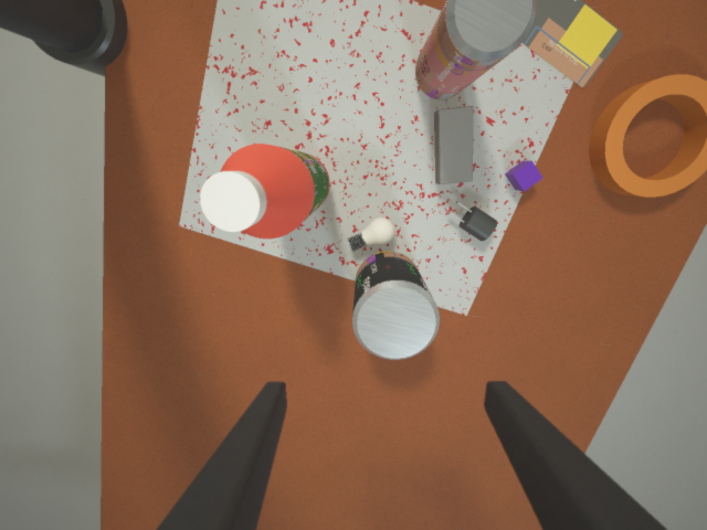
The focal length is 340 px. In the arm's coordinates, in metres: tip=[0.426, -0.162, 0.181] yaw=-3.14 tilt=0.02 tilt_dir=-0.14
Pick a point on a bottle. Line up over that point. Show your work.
Bottle: at (280, 182)
Going straight down, the gripper lands at: (370, 241)
Offset right in the picture: about -0.058 m
Offset up in the picture: about 0.066 m
Picture right, in the arm's axes = (cos(yaw), sin(yaw)) = (cos(-3.14), sin(-3.14)) = (-1.000, -0.002)
Picture up, in the arm's axes = (-sin(yaw), cos(yaw)) = (0.002, -1.000)
Move = offset right * picture right + offset up * picture up = -0.058 * (-1.000, -0.002) + 0.066 * (0.002, -1.000) = (0.058, -0.066) m
New position = tip + move = (0.426, -0.162) + (0.058, -0.066) = (0.484, -0.228) m
Length of the move = sqrt(0.058^2 + (-0.066)^2) = 0.088 m
Already lined up (within 0.02 m)? 0.088 >= 0.02, so no
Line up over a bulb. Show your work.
Bulb: at (372, 234)
Going straight down, the gripper lands at: (370, 241)
Offset right in the picture: about 0.002 m
Offset up in the picture: about 0.008 m
Picture right, in the arm's axes = (cos(yaw), sin(yaw)) = (cos(-3.14), sin(-3.14)) = (-1.000, -0.002)
Picture up, in the arm's axes = (-sin(yaw), cos(yaw)) = (0.002, -1.000)
Move = offset right * picture right + offset up * picture up = 0.002 * (-1.000, -0.002) + 0.008 * (0.002, -1.000) = (-0.002, -0.008) m
New position = tip + move = (0.426, -0.162) + (-0.002, -0.008) = (0.424, -0.170) m
Length of the move = sqrt((-0.002)^2 + (-0.008)^2) = 0.008 m
Already lined up (within 0.02 m)? 0.008 < 0.02, so yes
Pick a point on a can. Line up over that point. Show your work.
Can: at (393, 307)
Going straight down, the gripper lands at: (370, 241)
Offset right in the picture: about 0.017 m
Offset up in the picture: about -0.037 m
Picture right, in the arm's axes = (cos(yaw), sin(yaw)) = (cos(-3.14), sin(-3.14)) = (-1.000, -0.002)
Picture up, in the arm's axes = (-sin(yaw), cos(yaw)) = (0.002, -1.000)
Move = offset right * picture right + offset up * picture up = 0.017 * (-1.000, -0.002) + (-0.037) * (0.002, -1.000) = (-0.017, 0.037) m
New position = tip + move = (0.426, -0.162) + (-0.017, 0.037) = (0.409, -0.125) m
Length of the move = sqrt((-0.017)^2 + 0.037^2) = 0.041 m
Already lined up (within 0.02 m)? 0.041 >= 0.02, so no
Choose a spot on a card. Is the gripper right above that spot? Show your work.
Card: at (571, 38)
Going straight down, the gripper lands at: (370, 241)
Offset right in the picture: about 0.186 m
Offset up in the picture: about 0.189 m
Picture right, in the arm's axes = (cos(yaw), sin(yaw)) = (cos(-3.14), sin(-3.14)) = (-1.000, -0.002)
Picture up, in the arm's axes = (-sin(yaw), cos(yaw)) = (0.002, -1.000)
Move = offset right * picture right + offset up * picture up = 0.186 * (-1.000, -0.002) + 0.189 * (0.002, -1.000) = (-0.186, -0.189) m
New position = tip + move = (0.426, -0.162) + (-0.186, -0.189) = (0.240, -0.351) m
Length of the move = sqrt((-0.186)^2 + (-0.189)^2) = 0.265 m
Lined up (within 0.02 m)? 0.265 >= 0.02, so no
